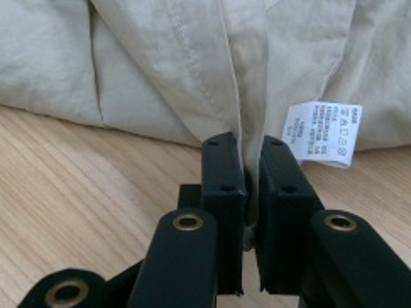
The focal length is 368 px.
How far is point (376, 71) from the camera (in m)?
0.174
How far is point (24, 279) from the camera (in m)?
0.139
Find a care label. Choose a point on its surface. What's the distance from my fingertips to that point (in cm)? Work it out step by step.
Where the fingertips would meet: pixel (232, 177), depth ≈ 11.2 cm
Care label: pixel (322, 132), depth ≈ 14.3 cm
Ahead = object depth − fingertip depth = 14.3 − 11.2 = 3.1 cm
Right of the fingertips ≈ 3.7 cm
Down from the fingertips ≈ -1.5 cm
Total distance = √(ahead² + right² + down²) = √(3.1² + 3.7² + (-1.5)²) = 5.1 cm
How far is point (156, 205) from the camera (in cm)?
16.1
